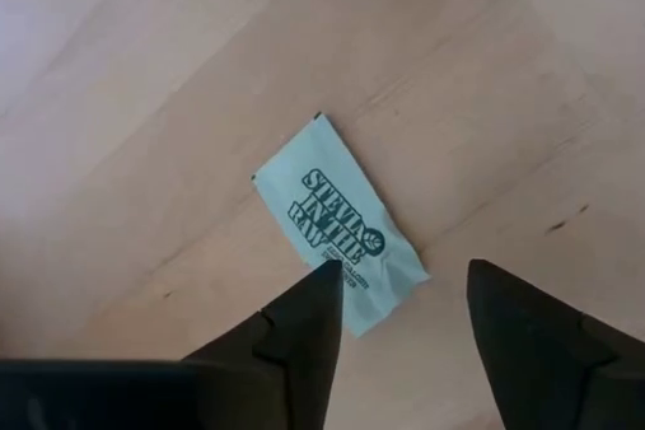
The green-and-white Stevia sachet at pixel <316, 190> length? 2.4 in
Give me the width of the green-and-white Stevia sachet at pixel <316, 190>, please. 1.2 in
